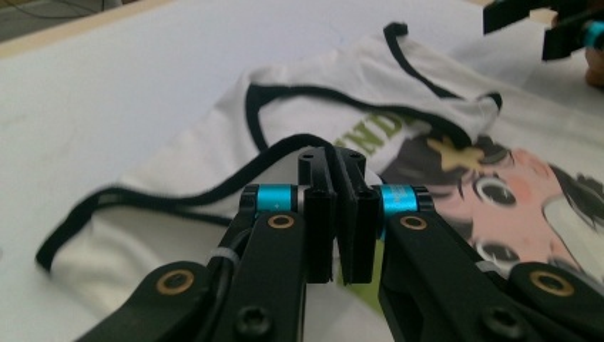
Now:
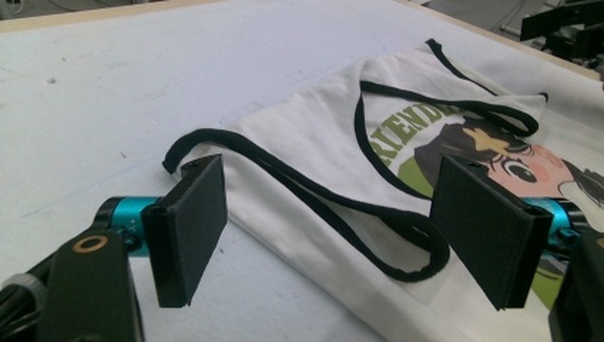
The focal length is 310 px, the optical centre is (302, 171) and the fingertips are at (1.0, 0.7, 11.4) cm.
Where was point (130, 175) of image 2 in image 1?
[4, 282]
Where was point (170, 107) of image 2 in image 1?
[69, 170]
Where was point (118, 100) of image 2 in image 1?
[7, 171]
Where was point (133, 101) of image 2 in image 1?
[25, 170]
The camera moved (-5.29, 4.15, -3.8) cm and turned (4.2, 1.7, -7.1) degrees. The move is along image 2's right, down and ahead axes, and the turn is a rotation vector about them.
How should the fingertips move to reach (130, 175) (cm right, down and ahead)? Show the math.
Same point in image 1: (4, 282)
Lens distortion: small
Corrected for the turn = (4, 282) rotated by (-4.2, -1.7, 7.1) degrees = (-36, 271)
Shift in x = -36 − 130 = -166 px
Pixels from centre = -36 − 302 = -338 px
Depth = (focal length × move right − pixels from centre × move ahead) ÷ shift = (310 × (-5.29) − (-338) × (-3.8)) ÷ (-166) = (-1639.9 − 1284.4) ÷ (-166) = -2924.3 ÷ (-166) = 17.6 cm
Right of the camera = (x − centre x) × depth ÷ focal length = (130 − 302) × 17.6 ÷ 310 = -9.8 cm
Down from the camera = (y − centre y) × depth ÷ focal length = (175 − 171) × 17.6 ÷ 310 = 0.2 cm
Offset = (right, down, depth) − fingertips = (-9.8, 0.2, 17.6) − (1.0, 0.7, 11.4) = (-10.8, -0.5, 6.2) cm
Between the fingers? no
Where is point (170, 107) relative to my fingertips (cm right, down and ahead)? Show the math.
Same point in image 1: (69, 170)
Lens distortion: small
Corrected for the turn = (69, 170) rotated by (-4.2, -1.7, 7.1) degrees = (55, 163)
Shift in x = 55 − 170 = -115 px
Pixels from centre = 55 − 302 = -247 px
Depth = (focal length × move right − pixels from centre × move ahead) ÷ shift = (310 × (-5.29) − (-247) × (-3.8)) ÷ (-115) = (-1639.9 − 938.6) ÷ (-115) = -2578.5 ÷ (-115) = 22.4 cm
Right of the camera = (x − centre x) × depth ÷ focal length = (170 − 302) × 22.4 ÷ 310 = -9.5 cm
Down from the camera = (y − centre y) × depth ÷ focal length = (107 − 171) × 22.4 ÷ 310 = -4.6 cm
Offset = (right, down, depth) − fingertips = (-9.5, -4.6, 22.4) − (1.0, 0.7, 11.4) = (-10.5, -5.3, 11.0) cm
Between the fingers? no
